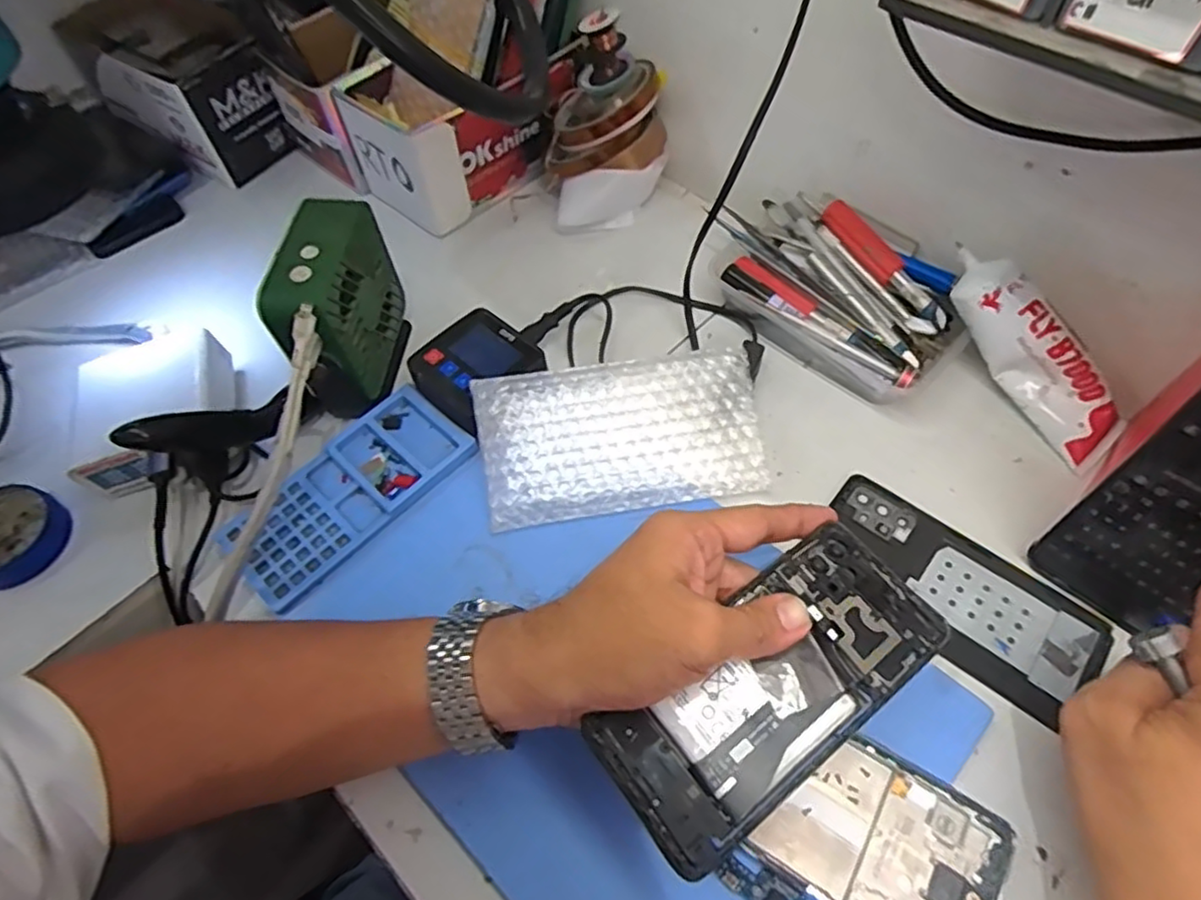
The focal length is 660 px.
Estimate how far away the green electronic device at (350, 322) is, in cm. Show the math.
Edges: (299, 205), (379, 403)
Real size ≈ 13.5 cm
Size in pixels = √((379 − 299)² + (403 − 205)²) = 214 px
Depth = focal length × real size / size in pixels = 660 × 13.5 / 214 = 41.6 cm
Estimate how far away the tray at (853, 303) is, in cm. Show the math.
Edges: (724, 207), (911, 390)
Real size ≈ 18.4 cm
Size in pixels = √((911 − 724)² + (390 − 207)²) = 262 px
Depth = focal length × real size / size in pixels = 660 × 18.4 / 262 = 46.4 cm
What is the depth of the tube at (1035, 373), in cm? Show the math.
Edges: (958, 249), (1111, 440)
Real size ≈ 15.2 cm
Size in pixels = √((1111 − 958)² + (440 − 249)²) = 245 px
Depth = focal length × real size / size in pixels = 660 × 15.2 / 245 = 40.9 cm
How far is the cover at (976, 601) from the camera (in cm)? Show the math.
Edges: (830, 502), (1095, 677)
Real size ≈ 17.9 cm
Size in pixels = √((1095 − 830)² + (677 − 502)²) = 318 px
Depth = focal length × real size / size in pixels = 660 × 17.9 / 318 = 37.2 cm
